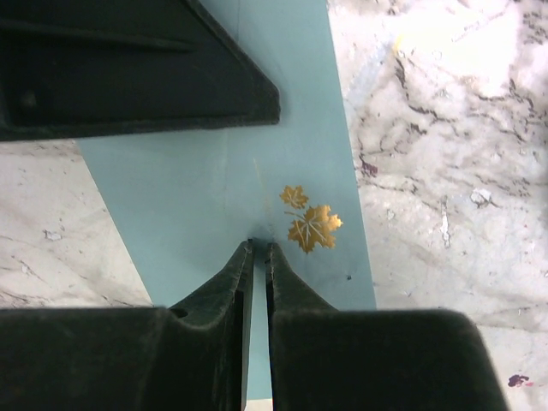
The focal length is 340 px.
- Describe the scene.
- A flat, pale blue-green rectangular item lies on a white marbled surface with grey veins. It has two golden maple leaf shapes on it. Dark gripper parts reach into view from the bottom, and another dark object covers the upper left.
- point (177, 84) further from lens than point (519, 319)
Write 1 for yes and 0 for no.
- 0
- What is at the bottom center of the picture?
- Black gripper fingers
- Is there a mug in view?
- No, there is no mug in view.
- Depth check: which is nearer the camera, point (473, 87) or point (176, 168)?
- Point (473, 87).
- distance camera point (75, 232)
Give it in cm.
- 16.1 cm.
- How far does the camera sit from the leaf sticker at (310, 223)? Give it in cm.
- 14.3 cm.
